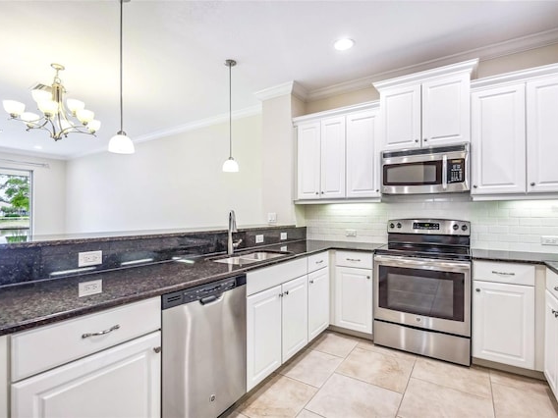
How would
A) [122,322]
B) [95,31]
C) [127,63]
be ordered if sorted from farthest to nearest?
1. [127,63]
2. [95,31]
3. [122,322]

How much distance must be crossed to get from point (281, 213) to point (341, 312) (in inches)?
52.4

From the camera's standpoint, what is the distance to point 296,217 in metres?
3.68

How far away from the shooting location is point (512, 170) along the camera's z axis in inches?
98.1

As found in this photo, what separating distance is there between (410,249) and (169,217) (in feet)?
13.7

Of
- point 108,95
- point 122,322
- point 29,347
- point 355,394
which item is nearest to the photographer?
point 29,347

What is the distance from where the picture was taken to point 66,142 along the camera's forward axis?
21.0 feet

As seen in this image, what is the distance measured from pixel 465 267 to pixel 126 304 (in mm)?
2497

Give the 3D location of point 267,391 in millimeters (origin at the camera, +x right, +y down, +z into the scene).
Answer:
(-85, 1334, 2151)

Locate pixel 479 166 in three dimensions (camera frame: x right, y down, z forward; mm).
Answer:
(1739, -371, 2608)

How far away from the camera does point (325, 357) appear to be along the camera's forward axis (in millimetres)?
2656

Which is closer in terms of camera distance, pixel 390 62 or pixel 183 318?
pixel 183 318

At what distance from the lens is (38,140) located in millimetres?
6211

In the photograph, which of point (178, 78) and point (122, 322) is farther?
point (178, 78)

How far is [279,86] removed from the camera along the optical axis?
356 centimetres

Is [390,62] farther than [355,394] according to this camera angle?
Yes

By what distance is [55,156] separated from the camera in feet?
25.0

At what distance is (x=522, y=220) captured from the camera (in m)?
2.72

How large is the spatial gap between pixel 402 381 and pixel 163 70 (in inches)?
146

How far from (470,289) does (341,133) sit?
193 cm

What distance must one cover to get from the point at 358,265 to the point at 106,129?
520cm

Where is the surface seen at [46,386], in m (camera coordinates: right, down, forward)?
(-0.85, 0.65, 1.06)

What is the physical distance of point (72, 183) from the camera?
7688 mm
